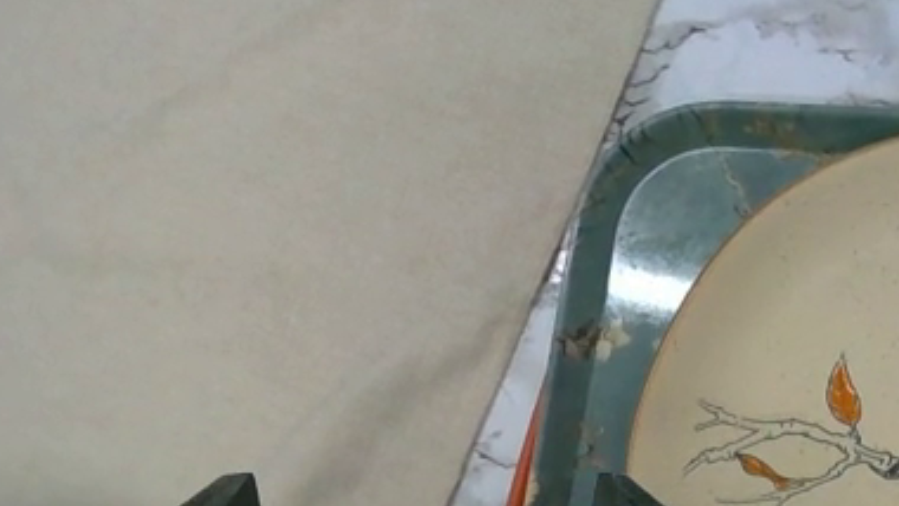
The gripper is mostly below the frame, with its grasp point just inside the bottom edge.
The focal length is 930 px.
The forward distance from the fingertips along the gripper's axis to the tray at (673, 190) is 17.6cm.
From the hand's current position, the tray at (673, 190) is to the right.
